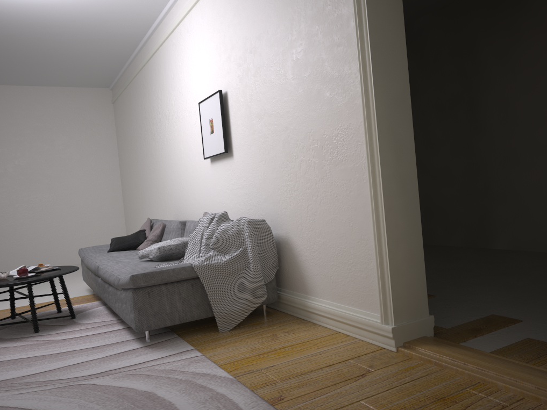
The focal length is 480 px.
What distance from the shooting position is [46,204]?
859 centimetres

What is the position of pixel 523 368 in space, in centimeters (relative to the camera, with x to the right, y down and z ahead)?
(113, 74, 212)

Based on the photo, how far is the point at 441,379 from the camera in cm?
220

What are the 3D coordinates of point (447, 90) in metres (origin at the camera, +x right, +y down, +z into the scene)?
(2.33, -1.54, 6.29)

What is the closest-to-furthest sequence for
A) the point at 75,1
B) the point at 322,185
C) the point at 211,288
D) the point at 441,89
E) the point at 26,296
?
the point at 322,185 < the point at 211,288 < the point at 26,296 < the point at 75,1 < the point at 441,89

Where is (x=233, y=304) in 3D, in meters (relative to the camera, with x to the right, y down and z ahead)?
(-0.28, 0.71, 3.37)

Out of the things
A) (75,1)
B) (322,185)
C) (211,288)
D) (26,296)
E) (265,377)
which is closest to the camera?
(265,377)

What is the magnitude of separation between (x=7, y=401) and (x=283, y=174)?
217cm

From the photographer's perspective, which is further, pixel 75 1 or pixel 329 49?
pixel 75 1

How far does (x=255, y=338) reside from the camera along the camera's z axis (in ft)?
10.3

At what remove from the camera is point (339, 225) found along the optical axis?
2995mm

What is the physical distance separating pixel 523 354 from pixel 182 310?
2116mm

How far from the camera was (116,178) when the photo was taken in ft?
30.0

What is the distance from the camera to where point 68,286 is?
6.27 m

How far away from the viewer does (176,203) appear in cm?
611

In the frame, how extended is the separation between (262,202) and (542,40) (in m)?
3.70

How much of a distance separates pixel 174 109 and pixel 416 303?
4072 mm

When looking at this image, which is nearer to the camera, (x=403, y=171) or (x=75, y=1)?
(x=403, y=171)

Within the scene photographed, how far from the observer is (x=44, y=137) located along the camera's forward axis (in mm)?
8591

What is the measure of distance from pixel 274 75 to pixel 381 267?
1.71m

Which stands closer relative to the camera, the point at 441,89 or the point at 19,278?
the point at 19,278

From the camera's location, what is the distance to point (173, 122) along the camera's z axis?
587cm

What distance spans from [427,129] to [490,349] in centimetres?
464
